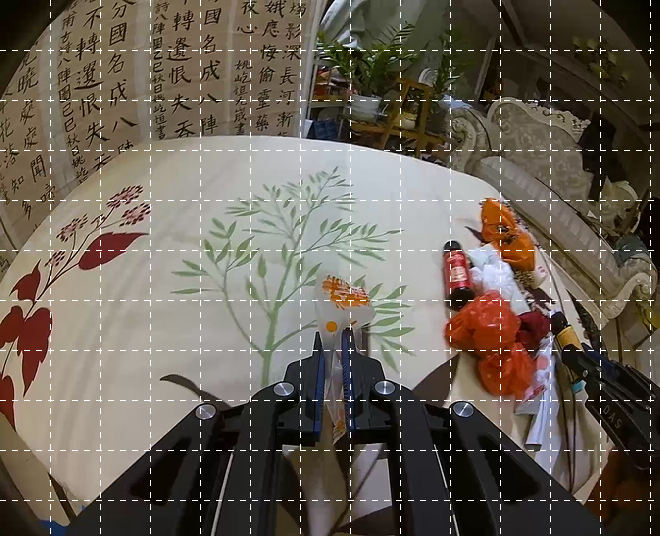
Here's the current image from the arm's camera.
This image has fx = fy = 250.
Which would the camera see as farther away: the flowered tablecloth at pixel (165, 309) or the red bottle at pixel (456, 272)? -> red bottle
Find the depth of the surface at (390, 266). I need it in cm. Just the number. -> 21.1
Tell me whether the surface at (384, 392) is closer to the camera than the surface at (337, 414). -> Yes.
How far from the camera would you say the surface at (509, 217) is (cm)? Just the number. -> 22.5
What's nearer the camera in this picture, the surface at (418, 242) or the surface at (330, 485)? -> surface at (330, 485)
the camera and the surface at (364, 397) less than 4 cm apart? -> No.
